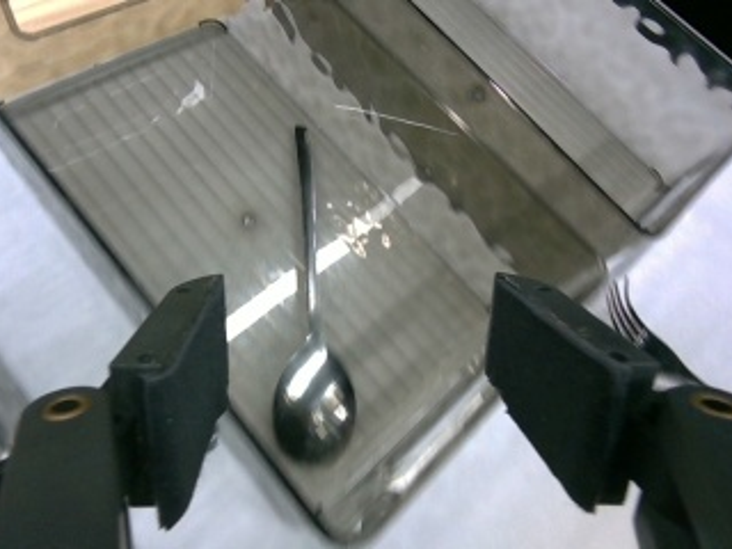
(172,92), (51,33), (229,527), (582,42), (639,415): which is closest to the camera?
(639,415)

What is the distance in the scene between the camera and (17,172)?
0.745ft

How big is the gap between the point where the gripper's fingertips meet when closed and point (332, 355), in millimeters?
129

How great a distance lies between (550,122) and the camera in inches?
13.88

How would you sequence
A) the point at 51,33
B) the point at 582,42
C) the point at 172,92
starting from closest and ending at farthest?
the point at 51,33
the point at 172,92
the point at 582,42

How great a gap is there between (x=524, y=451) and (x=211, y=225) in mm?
192

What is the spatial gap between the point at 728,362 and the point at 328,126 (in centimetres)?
27.3

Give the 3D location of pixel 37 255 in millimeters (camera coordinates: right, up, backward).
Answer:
(-152, 9, -215)

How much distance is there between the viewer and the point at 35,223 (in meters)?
0.220

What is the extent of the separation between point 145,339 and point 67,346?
16.3 centimetres

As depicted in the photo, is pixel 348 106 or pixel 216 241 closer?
pixel 216 241

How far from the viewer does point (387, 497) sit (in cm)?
22.1

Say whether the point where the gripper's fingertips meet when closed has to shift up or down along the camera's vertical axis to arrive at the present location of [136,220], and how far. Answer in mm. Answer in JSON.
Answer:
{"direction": "up", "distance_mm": 33}

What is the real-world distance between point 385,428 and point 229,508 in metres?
0.077

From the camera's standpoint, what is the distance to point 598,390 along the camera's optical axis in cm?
7.3

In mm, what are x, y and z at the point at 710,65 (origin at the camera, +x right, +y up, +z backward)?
(199, 122, -306)

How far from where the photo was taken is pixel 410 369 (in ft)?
0.812

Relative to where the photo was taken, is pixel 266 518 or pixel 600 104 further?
pixel 600 104

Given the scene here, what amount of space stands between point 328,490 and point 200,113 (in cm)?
20.9

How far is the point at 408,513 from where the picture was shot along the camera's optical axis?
8.69 inches

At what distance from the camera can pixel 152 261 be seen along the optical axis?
0.229 m

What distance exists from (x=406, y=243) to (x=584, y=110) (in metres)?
0.189

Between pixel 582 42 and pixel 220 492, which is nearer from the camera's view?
pixel 220 492

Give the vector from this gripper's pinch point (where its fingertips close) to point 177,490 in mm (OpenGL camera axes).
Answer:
(-27, -25, 44)

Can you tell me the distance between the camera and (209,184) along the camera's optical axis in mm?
256

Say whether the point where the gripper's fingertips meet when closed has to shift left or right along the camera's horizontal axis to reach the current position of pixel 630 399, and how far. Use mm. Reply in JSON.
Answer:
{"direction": "right", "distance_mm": 36}

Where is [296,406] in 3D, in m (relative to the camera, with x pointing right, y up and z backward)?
(-0.032, -0.059, -0.220)
